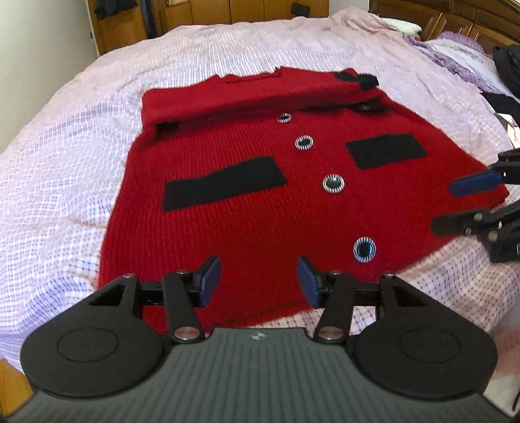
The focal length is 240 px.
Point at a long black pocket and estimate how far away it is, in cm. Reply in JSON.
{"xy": [224, 187], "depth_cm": 23.1}
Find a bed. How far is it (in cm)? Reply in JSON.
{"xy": [65, 182], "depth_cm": 26.0}
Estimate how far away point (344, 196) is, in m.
0.218
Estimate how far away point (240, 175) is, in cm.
24.1
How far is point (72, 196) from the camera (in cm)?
23.7
